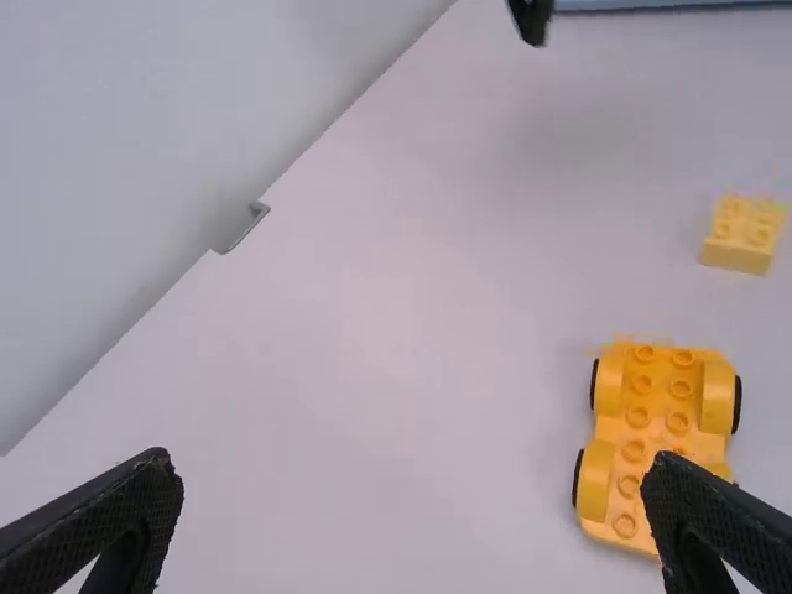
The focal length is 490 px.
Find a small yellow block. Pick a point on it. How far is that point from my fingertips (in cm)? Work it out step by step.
Where the fingertips would meet: pixel (409, 477), depth: about 9.5 cm
Small yellow block: pixel (740, 241), depth: about 25.2 cm
Forward = object depth - fingertip depth = 25.2 - 9.5 = 15.7 cm
Right of the fingertips: about 17.5 cm
Down from the fingertips: about -6.6 cm
Straight-line distance = sqrt(forward^2 + right^2 + down^2) = sqrt(15.7^2 + 17.5^2 + (-6.6)^2) = 24.4 cm
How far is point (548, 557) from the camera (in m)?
0.216
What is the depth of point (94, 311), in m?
0.434
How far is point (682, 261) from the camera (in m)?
0.279
